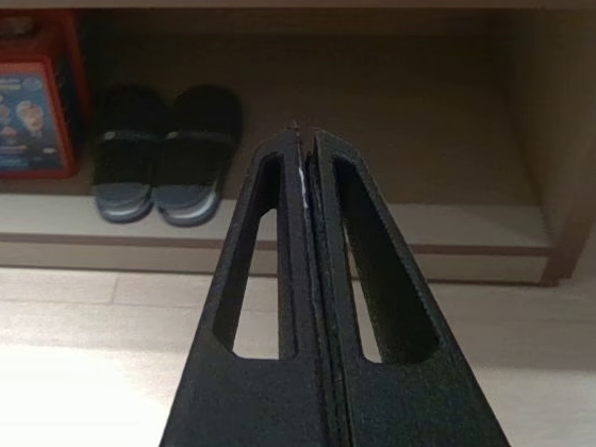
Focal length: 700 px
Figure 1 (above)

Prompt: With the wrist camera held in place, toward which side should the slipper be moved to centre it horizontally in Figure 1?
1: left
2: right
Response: 2

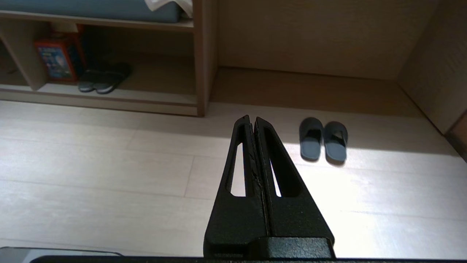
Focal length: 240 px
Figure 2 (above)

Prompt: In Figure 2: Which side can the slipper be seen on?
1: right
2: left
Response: 1

